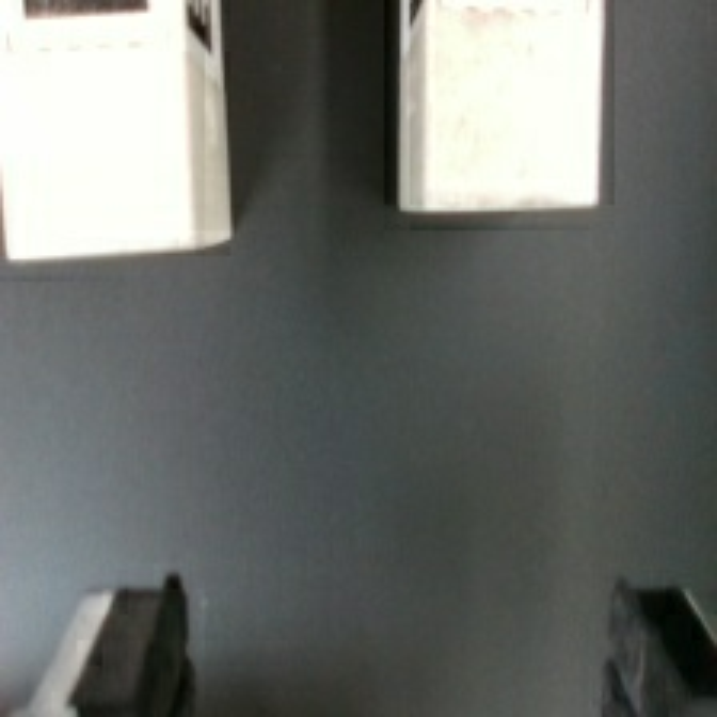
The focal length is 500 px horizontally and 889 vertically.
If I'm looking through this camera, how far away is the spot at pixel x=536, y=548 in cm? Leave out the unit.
12.5

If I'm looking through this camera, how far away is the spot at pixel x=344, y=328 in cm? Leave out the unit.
11.7

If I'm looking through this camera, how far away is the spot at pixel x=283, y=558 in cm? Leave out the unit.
12.1

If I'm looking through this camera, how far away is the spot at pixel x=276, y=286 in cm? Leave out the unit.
11.5

